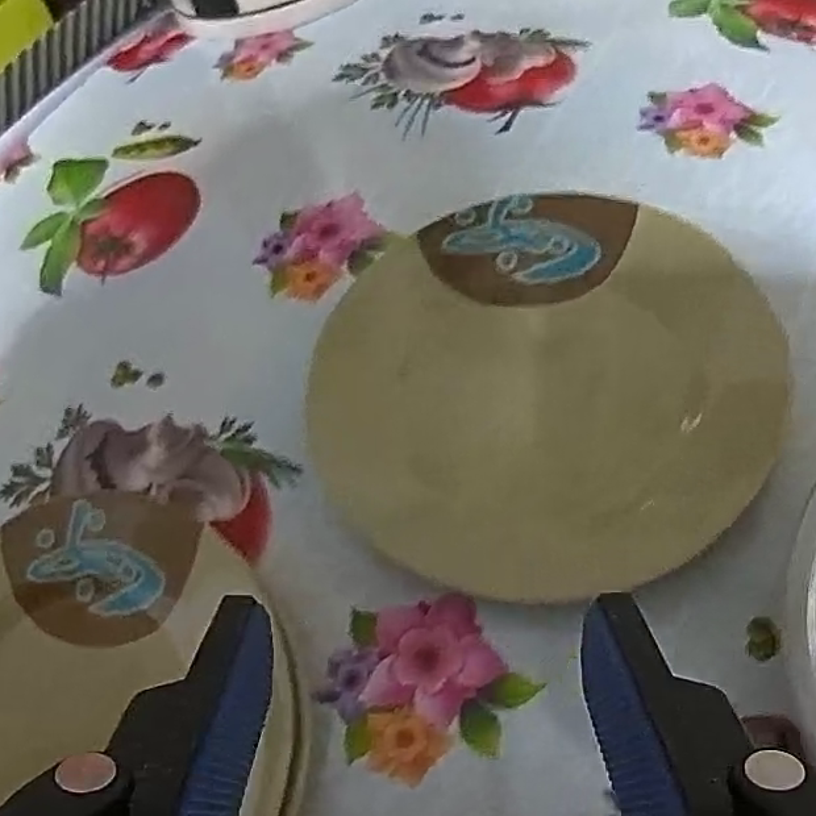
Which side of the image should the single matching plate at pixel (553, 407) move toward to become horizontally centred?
left

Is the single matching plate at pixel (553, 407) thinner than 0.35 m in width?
yes

